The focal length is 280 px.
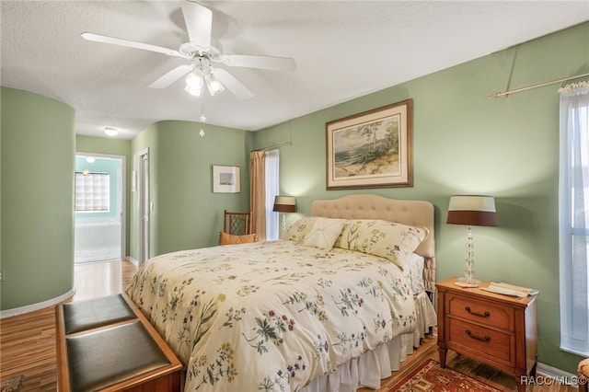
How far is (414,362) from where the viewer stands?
229 cm

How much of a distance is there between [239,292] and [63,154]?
3655 mm

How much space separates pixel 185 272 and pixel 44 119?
10.3 ft

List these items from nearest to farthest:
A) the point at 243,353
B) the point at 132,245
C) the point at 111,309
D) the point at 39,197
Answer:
the point at 243,353 < the point at 111,309 < the point at 39,197 < the point at 132,245

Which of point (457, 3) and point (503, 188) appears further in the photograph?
point (503, 188)

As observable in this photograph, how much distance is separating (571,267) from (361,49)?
2.28 metres

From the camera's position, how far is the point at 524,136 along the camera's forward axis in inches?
89.4

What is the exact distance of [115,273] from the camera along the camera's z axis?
497 centimetres

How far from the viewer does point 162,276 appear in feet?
6.86

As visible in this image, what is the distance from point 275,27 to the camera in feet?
6.72

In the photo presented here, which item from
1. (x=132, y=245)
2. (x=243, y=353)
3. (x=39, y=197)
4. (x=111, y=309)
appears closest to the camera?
(x=243, y=353)

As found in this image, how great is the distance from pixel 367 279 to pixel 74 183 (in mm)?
4182

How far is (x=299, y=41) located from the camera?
7.39 feet

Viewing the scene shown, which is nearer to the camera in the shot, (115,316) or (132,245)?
(115,316)

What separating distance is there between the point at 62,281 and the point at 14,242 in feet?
2.45

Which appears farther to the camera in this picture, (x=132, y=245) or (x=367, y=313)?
(x=132, y=245)

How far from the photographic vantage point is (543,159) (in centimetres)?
218

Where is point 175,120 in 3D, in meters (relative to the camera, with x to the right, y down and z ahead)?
(-1.93, -1.23, 4.59)

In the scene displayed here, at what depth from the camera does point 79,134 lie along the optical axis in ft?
18.0

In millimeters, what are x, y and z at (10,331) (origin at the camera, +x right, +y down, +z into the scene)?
(-2845, 1360, 2832)

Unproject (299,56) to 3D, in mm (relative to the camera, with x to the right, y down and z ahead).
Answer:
(45, -1231, 2494)

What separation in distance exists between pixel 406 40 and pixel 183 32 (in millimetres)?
1723

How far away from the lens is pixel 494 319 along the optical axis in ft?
6.41
